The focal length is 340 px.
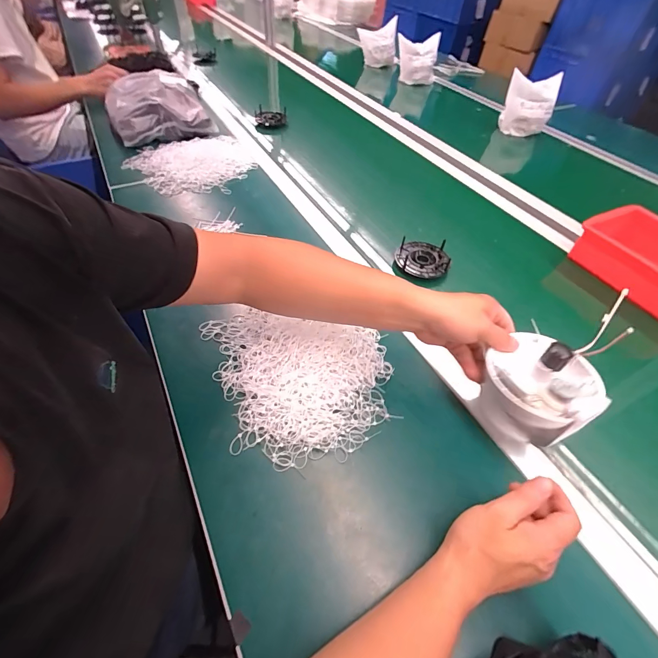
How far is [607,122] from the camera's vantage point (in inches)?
48.64

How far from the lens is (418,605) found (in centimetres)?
27.1

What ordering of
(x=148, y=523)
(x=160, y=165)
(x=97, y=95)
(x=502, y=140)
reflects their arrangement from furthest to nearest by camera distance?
(x=502, y=140) → (x=97, y=95) → (x=160, y=165) → (x=148, y=523)

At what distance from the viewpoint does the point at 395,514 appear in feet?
1.21

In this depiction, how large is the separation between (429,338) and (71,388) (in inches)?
13.96

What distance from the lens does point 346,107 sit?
1.19 meters

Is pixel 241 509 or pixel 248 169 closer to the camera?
pixel 241 509

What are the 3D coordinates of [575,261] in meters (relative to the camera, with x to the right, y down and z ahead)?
(0.491, -0.135, 0.669)

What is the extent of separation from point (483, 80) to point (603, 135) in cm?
51.5

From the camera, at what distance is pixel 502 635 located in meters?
0.31

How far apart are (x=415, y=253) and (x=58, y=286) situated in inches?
21.88

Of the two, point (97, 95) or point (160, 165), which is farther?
point (97, 95)

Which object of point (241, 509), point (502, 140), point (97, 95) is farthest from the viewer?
point (502, 140)

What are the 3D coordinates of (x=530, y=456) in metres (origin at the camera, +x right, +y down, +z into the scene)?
(0.268, 0.170, 0.446)

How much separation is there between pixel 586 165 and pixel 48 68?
71.35 inches

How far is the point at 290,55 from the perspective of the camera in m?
1.46

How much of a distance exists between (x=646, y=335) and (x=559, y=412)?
0.43 meters

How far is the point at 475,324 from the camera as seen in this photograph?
0.37 metres

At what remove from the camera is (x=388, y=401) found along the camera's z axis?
44.9 centimetres

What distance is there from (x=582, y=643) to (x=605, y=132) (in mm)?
1534

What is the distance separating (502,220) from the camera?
2.703ft

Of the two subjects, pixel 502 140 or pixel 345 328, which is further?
pixel 502 140

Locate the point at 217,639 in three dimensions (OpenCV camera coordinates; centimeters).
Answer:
(-24.8, 69.0, 74.4)
